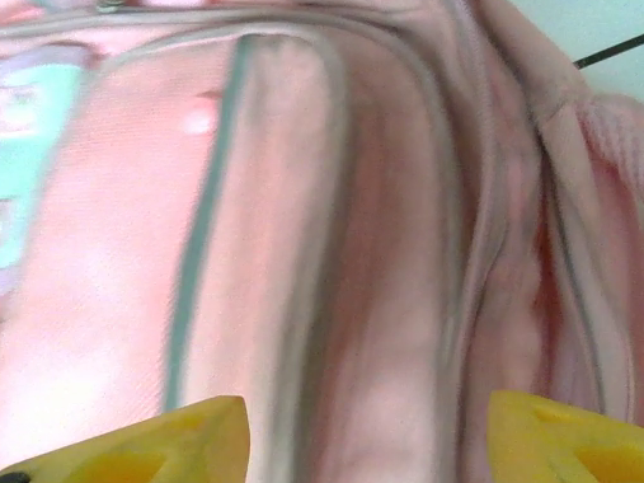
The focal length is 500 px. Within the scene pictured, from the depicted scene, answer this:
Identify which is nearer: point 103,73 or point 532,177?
point 532,177

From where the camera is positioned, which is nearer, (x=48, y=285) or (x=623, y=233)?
(x=623, y=233)

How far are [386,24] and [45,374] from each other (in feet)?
0.59

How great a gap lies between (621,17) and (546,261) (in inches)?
4.32

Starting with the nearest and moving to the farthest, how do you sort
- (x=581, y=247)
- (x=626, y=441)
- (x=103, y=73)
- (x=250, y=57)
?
(x=626, y=441) → (x=581, y=247) → (x=250, y=57) → (x=103, y=73)

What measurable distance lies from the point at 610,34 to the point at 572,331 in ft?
0.40

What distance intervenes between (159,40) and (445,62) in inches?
5.06

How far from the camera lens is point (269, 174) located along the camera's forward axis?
163 mm

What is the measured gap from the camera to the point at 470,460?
0.427 ft

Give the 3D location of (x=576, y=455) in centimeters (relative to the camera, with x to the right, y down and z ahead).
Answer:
(3.4, 2.9, 6.6)

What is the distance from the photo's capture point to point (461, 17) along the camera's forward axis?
0.499 feet

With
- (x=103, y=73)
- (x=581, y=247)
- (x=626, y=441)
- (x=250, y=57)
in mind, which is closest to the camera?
(x=626, y=441)

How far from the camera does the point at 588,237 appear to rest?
0.14 metres

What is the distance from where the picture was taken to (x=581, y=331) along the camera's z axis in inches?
5.37

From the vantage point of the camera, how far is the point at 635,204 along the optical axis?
5.65 inches

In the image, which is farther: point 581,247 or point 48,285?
point 48,285

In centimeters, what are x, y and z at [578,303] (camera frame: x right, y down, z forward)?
(7.3, 1.8, 13.8)

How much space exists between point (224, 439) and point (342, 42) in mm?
131

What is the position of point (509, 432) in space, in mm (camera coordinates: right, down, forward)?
(30, 30, 78)

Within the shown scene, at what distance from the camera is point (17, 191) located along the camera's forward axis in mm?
237

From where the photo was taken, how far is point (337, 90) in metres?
0.16

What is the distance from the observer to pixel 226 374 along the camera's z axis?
0.15 meters

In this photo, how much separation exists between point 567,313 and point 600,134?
0.175 ft
